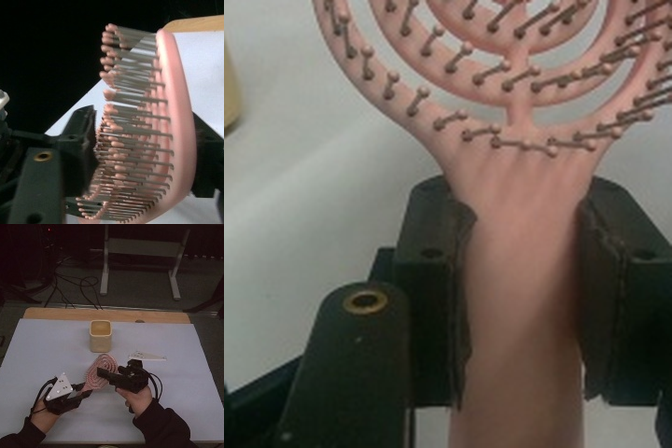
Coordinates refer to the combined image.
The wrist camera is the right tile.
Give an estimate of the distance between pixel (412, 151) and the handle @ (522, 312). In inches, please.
Around 7.5 inches.

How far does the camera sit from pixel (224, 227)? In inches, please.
That's 9.4 inches.

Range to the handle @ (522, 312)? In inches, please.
Looks like 3.6 inches.

